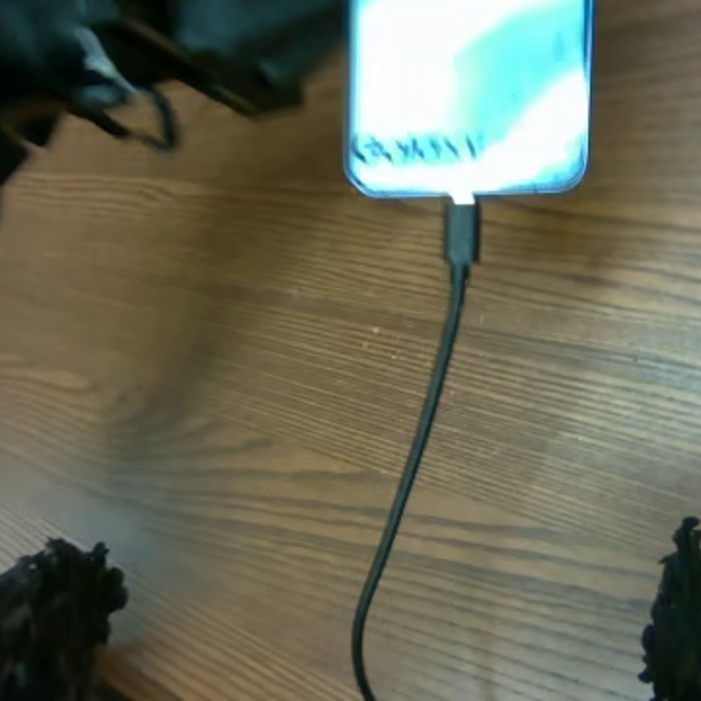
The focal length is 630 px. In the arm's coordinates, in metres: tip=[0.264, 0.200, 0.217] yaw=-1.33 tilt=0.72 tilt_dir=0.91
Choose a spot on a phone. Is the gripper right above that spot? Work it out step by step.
Phone: pixel (472, 67)
Spot straight below the gripper: (622, 470)
Offset right in the image ~ -0.017 m
Offset up in the image ~ 0.130 m
Image right, in the arm's axes = (cos(yaw), sin(yaw)) = (cos(-1.33), sin(-1.33)) = (0.238, -0.971)
Image up, in the arm's axes = (-sin(yaw), cos(yaw)) = (0.971, 0.238)
Move = offset right * image right + offset up * image up = -0.017 * (0.238, -0.971) + 0.130 * (0.971, 0.238) = (0.122, 0.047) m
New position = tip + move = (0.264, 0.200) + (0.122, 0.047) = (0.386, 0.247) m
Length of the move = sqrt(0.122**2 + 0.047**2) = 0.131 m
Lined up (within 0.02 m)? 0.131 >= 0.02, so no
